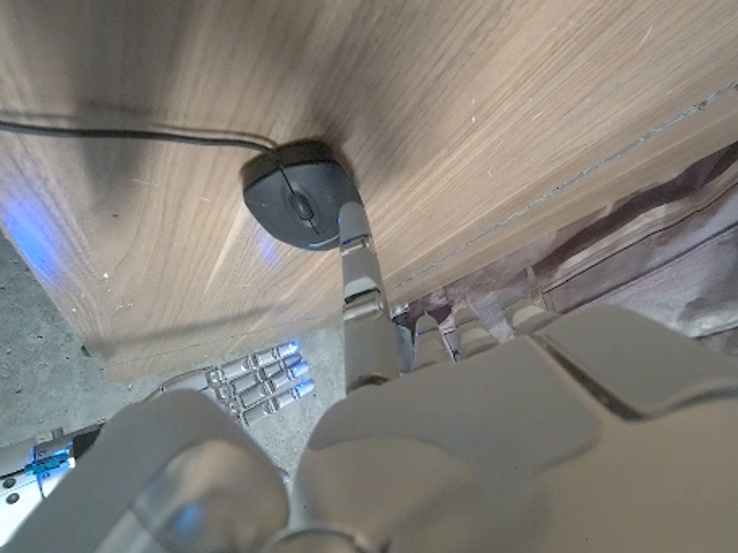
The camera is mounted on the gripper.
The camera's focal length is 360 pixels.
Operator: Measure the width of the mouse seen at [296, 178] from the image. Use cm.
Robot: The mouse seen at [296, 178]: about 5.7 centimetres.
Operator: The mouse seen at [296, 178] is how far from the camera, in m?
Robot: The depth is 0.183 metres.
